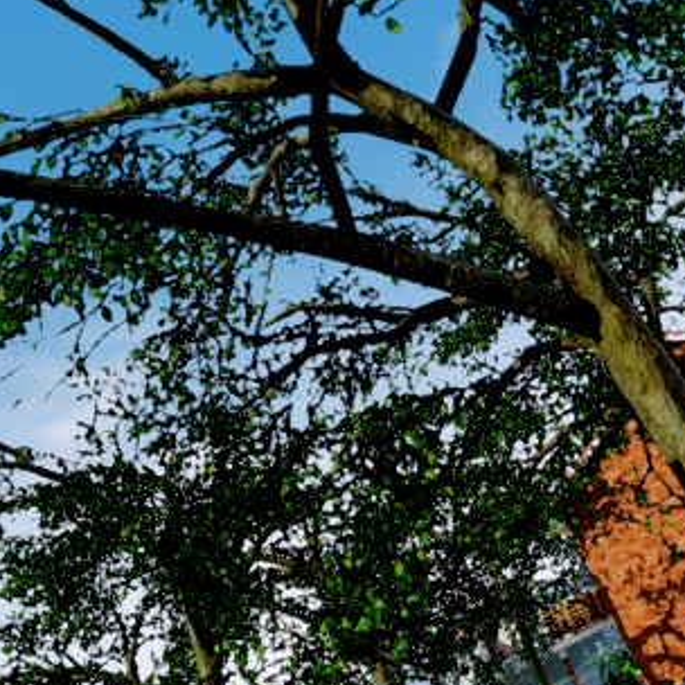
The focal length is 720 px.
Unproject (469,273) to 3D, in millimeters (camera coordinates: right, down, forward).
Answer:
(1061, -568, 5723)

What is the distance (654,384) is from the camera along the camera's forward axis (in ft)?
17.2

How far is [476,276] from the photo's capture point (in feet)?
18.8

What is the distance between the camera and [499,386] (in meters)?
7.47

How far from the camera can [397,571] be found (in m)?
7.22

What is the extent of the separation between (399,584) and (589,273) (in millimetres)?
3629

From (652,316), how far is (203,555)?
9.65m

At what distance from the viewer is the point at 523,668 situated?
79482 mm

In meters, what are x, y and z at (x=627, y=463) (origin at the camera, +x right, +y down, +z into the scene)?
(8.28, 3.45, 19.96)

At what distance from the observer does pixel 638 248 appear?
39.0 ft

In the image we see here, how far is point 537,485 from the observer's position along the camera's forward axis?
1603cm

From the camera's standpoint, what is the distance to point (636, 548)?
19.4 meters

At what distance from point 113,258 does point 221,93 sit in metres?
2.76

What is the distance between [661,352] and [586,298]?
0.76m

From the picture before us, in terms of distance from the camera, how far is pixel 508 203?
6.30 meters

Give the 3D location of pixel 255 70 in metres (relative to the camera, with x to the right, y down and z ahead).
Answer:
(-0.88, -2.95, 7.85)

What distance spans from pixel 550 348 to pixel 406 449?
2.15m

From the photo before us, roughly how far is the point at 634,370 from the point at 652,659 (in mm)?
16762
